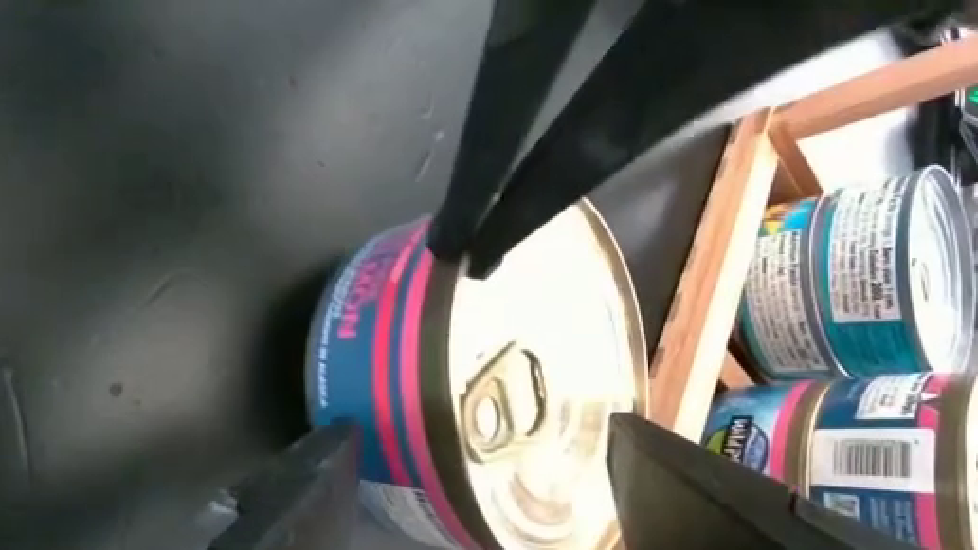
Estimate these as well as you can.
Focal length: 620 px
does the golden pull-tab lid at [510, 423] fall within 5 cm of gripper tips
yes
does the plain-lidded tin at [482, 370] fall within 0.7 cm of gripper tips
no
